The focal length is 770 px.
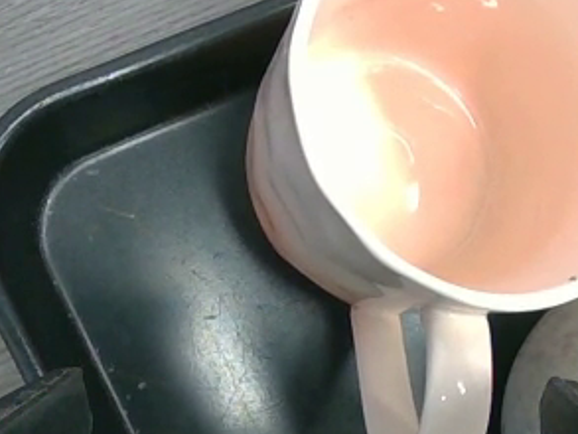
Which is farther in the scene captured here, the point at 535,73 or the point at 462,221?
the point at 462,221

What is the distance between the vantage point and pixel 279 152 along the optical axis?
0.16m

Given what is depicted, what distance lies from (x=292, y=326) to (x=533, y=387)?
0.07 metres

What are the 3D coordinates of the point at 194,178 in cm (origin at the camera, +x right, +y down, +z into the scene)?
(-2.7, -1.1, 22.9)

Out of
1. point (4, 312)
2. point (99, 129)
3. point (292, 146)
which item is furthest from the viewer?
point (99, 129)

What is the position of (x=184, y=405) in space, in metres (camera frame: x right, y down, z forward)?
(-0.030, 0.054, 0.219)

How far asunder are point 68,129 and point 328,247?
0.09 metres

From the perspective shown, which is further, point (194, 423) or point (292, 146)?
point (194, 423)

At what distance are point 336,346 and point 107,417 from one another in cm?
6.9

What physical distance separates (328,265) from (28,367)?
0.260ft

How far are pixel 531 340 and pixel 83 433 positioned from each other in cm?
13.7

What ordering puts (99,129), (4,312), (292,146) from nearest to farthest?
(292,146) < (4,312) < (99,129)

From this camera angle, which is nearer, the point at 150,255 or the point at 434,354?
the point at 434,354

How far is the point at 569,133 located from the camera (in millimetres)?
194

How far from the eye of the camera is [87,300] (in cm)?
21.8

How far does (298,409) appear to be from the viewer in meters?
0.23

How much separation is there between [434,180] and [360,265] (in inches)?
3.41

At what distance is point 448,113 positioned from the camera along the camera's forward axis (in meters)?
0.24

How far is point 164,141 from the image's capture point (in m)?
0.23

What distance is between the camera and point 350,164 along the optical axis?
23.2 centimetres

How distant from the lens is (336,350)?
0.23 m

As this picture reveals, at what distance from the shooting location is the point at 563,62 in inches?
7.44

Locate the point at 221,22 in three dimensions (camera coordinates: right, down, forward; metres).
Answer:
(-0.018, -0.051, 0.213)
